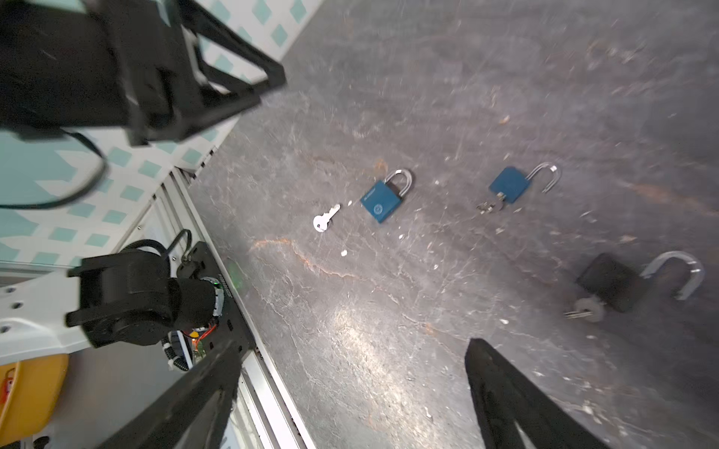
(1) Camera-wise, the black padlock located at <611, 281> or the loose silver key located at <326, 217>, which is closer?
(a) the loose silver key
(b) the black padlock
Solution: b
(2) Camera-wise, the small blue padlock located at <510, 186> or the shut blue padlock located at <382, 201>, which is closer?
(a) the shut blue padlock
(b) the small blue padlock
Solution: b
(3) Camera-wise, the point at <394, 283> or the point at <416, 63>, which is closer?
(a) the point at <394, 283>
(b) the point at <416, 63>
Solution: a
